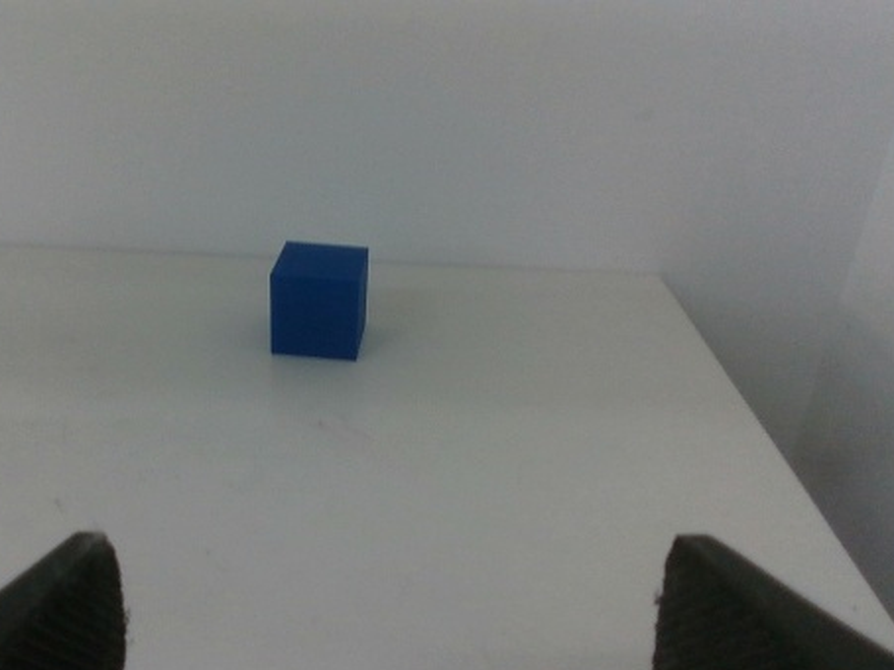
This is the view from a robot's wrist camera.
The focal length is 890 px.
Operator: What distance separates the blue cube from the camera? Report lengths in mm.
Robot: 488
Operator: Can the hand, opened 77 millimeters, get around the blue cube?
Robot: yes
